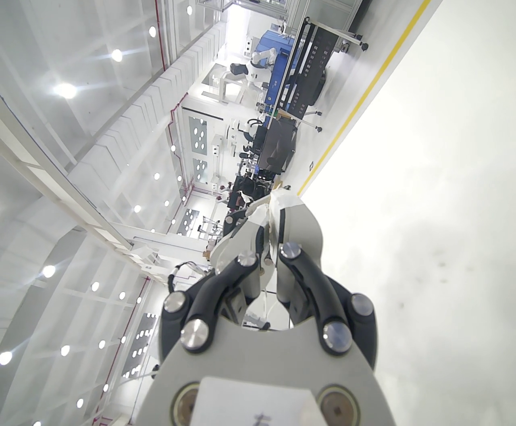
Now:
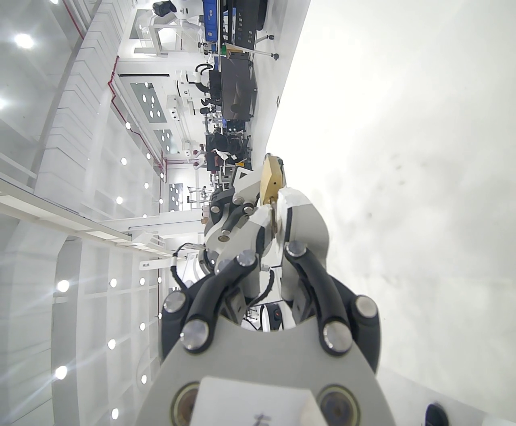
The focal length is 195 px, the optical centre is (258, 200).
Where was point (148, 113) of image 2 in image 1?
[194, 144]
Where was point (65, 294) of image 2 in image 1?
[46, 280]
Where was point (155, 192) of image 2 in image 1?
[171, 212]
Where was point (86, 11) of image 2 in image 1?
[174, 51]
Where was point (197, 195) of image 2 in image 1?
[208, 227]
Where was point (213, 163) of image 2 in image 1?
[234, 202]
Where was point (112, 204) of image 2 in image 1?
[129, 210]
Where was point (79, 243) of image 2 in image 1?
[83, 235]
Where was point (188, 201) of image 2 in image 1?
[199, 229]
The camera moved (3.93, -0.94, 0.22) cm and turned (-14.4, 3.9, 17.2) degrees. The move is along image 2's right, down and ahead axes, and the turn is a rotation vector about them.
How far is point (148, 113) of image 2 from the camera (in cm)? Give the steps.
Same point in image 1: (194, 144)
Lens distortion: small
Without the rotation = (194, 144) rotated by (14.4, -3.9, -17.2) degrees = (148, 111)
Disparity in y = 111 − 113 = -2 px, too small to triangulate
Estimated depth ≈ 608.4 cm
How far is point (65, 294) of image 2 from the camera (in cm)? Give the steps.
Same point in image 1: (46, 280)
Lens distortion: too large to triangulate
Estimated depth ≈ 342.5 cm
